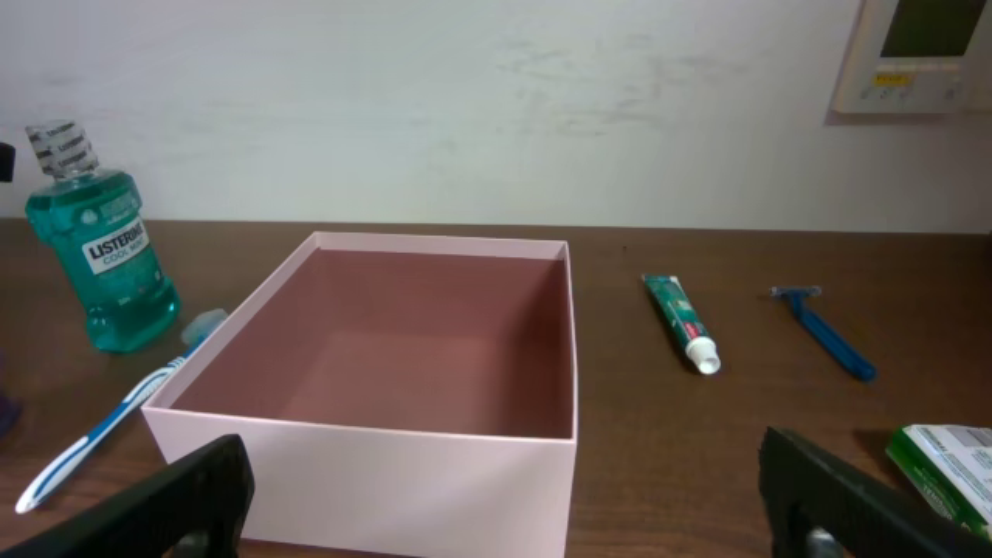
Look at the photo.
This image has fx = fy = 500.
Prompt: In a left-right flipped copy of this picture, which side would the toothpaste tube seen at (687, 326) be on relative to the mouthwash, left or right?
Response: left

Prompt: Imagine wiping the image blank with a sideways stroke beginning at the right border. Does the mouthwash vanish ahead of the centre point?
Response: no

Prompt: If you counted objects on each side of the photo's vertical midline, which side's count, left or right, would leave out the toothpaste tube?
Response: left

